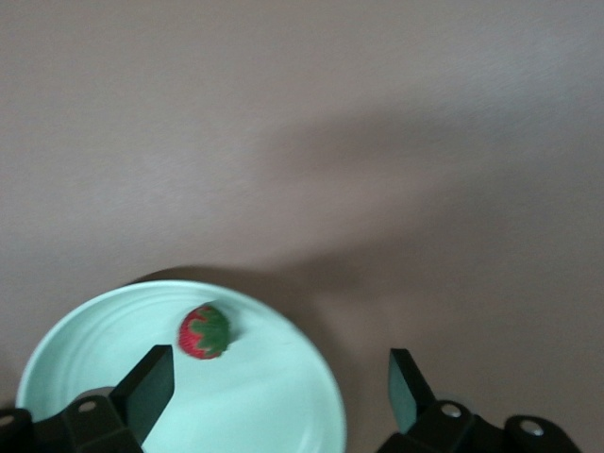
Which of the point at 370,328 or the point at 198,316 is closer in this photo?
the point at 198,316

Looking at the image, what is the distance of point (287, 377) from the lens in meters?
0.237

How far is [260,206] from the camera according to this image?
224 millimetres

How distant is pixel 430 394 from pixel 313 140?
150mm

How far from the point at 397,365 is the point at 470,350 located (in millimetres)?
133

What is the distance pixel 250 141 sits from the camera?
0.217m

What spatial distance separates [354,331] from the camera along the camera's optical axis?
23.9 cm

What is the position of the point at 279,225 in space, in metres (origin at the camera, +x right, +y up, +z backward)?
(-0.015, 0.003, -0.226)

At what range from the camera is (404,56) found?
20.9 cm

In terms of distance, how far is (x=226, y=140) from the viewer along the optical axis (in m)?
0.217

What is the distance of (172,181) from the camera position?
221 millimetres

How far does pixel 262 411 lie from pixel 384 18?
0.254 meters

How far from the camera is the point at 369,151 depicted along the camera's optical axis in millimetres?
218

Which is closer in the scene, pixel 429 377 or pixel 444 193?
pixel 444 193

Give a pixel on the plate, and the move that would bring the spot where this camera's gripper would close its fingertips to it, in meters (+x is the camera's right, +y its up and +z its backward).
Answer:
[275, 405], offset (-0.009, -0.054, -0.077)

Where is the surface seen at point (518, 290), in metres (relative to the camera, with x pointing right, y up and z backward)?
(0.138, -0.038, -0.234)

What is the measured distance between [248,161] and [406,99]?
100 millimetres
